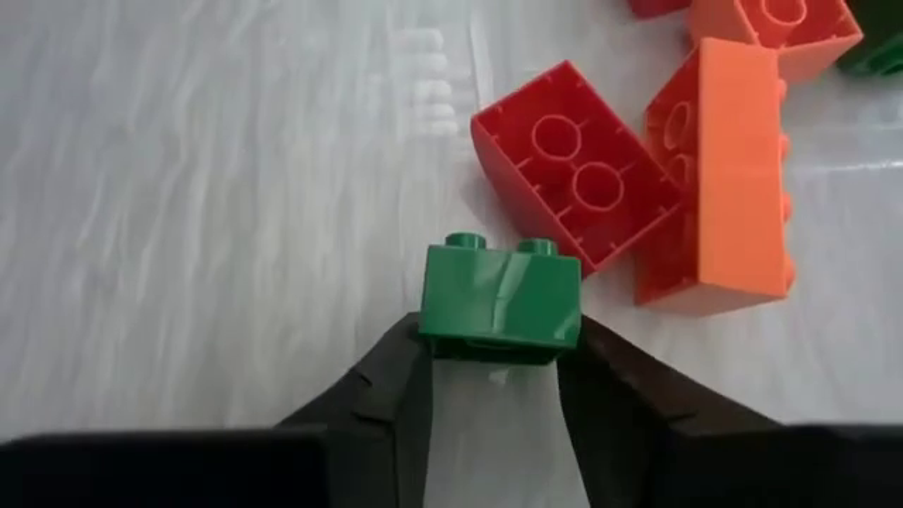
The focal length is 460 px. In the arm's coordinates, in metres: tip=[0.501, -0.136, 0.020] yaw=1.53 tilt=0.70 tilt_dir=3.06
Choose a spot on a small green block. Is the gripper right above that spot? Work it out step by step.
Small green block: pixel (501, 299)
Going straight down, the gripper lands at: (495, 333)
Gap right in the image ≈ -0.002 m
Gap up in the image ≈ 0.002 m
Image right, in the arm's axes = (cos(yaw), sin(yaw)) = (cos(1.53), sin(1.53)) = (0.041, 0.999)
Image up, in the arm's axes = (-sin(yaw), cos(yaw)) = (-0.999, 0.041)
Move = gap right × image right + gap up × image up = -0.002 × (0.041, 0.999) + 0.002 × (-0.999, 0.041) = (-0.002, -0.002) m
Goal = tip + move = (0.501, -0.136) + (-0.002, -0.002) = (0.499, -0.138) m
Distance to move = √((-0.002)² + (-0.002)²) = 0.003 m
Lined up (within 0.02 m)? 0.003 < 0.02, so yes
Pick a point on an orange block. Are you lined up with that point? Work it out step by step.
Orange block: pixel (720, 170)
Going straight down, the gripper lands at: (495, 333)
Gap right in the image ≈ 0.051 m
Gap up in the image ≈ 0.034 m
Image right, in the arm's axes = (cos(yaw), sin(yaw)) = (cos(1.53), sin(1.53)) = (0.041, 0.999)
Image up, in the arm's axes = (-sin(yaw), cos(yaw)) = (-0.999, 0.041)
Move = gap right × image right + gap up × image up = 0.051 × (0.041, 0.999) + 0.034 × (-0.999, 0.041) = (-0.032, 0.052) m
Goal = tip + move = (0.501, -0.136) + (-0.032, 0.052) = (0.469, -0.084) m
Distance to move = √((-0.032)² + 0.052²) = 0.061 m
Lined up (within 0.02 m)? 0.061 ≥ 0.02, so no
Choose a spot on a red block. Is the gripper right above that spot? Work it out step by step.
Red block: pixel (572, 162)
Going straight down, the gripper lands at: (495, 333)
Gap right in the image ≈ 0.018 m
Gap up in the image ≈ 0.041 m
Image right, in the arm's axes = (cos(yaw), sin(yaw)) = (cos(1.53), sin(1.53)) = (0.041, 0.999)
Image up, in the arm's axes = (-sin(yaw), cos(yaw)) = (-0.999, 0.041)
Move = gap right × image right + gap up × image up = 0.018 × (0.041, 0.999) + 0.041 × (-0.999, 0.041) = (-0.040, 0.020) m
Goal = tip + move = (0.501, -0.136) + (-0.040, 0.020) = (0.461, -0.116) m
Distance to move = √((-0.040)² + 0.020²) = 0.045 m
Lined up (within 0.02 m)? 0.045 ≥ 0.02, so no
